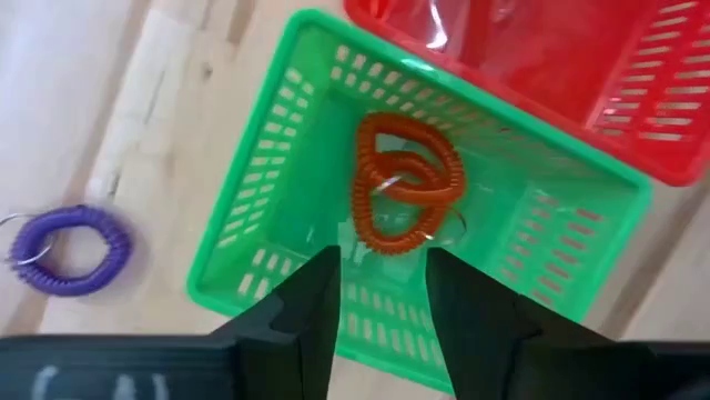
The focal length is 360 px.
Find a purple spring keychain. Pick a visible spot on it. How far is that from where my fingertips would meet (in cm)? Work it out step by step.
Where the fingertips would meet: pixel (391, 266), depth ≈ 11.0 cm
Purple spring keychain: pixel (30, 248), depth ≈ 17.0 cm
Forward = object depth − fingertip depth = 17.0 − 11.0 = 6.0 cm
Right of the fingertips ≈ -16.7 cm
Down from the fingertips ≈ 0.2 cm
Distance = √(forward² + right² + down²) = √(6.0² + (-16.7)² + 0.2²) = 17.7 cm
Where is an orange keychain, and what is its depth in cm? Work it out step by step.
Pixel: (439, 188)
Edges: (401, 252), (415, 120)
Span in pixels = √((415 − 401)² + (252 − 120)²) = 133 px
Physical span ≈ 6.5 cm
Distance = focal length × physical span ÷ span in pixels = 360 × 6.5 ÷ 133 = 17.6 cm
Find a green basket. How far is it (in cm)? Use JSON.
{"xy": [553, 205], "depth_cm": 17.6}
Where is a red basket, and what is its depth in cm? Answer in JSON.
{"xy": [597, 62], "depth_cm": 18.1}
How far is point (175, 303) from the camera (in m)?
0.19
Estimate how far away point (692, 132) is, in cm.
14.1
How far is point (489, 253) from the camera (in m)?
0.20
